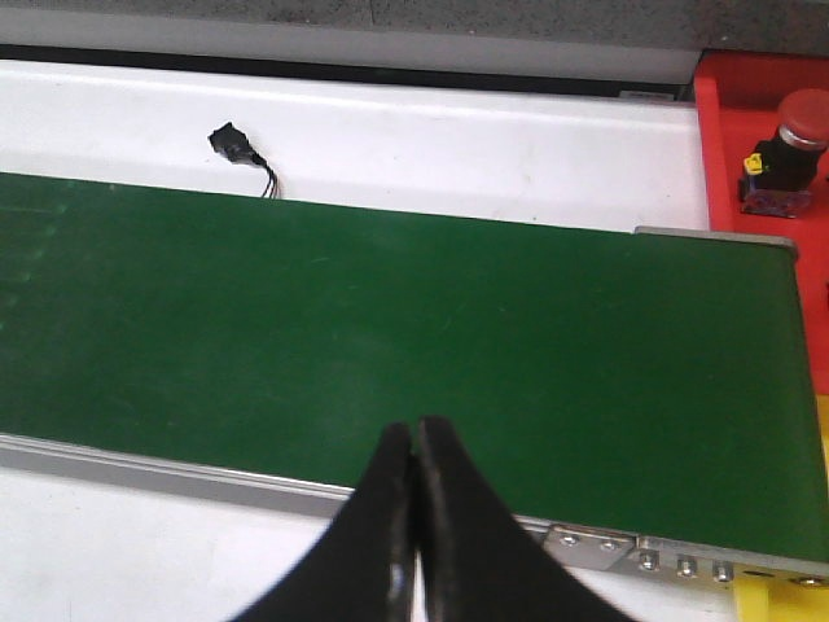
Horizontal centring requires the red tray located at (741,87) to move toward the left.
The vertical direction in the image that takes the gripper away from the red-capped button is down.
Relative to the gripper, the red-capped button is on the right.
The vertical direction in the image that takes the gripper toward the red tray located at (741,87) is up.
